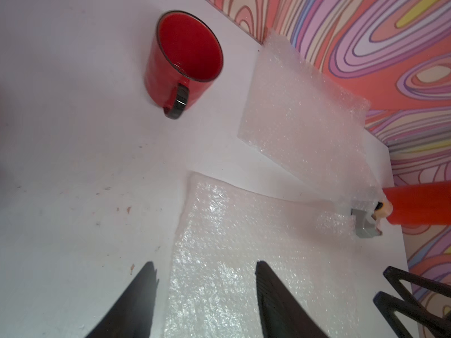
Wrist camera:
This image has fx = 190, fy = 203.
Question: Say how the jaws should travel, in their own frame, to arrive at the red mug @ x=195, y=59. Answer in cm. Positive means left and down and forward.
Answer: [+1.3, -9.4, +25.4]

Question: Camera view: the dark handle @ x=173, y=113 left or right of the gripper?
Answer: left

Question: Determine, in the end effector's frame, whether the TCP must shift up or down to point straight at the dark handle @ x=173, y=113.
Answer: up

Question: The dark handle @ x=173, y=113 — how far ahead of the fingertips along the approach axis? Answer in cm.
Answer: 16.4

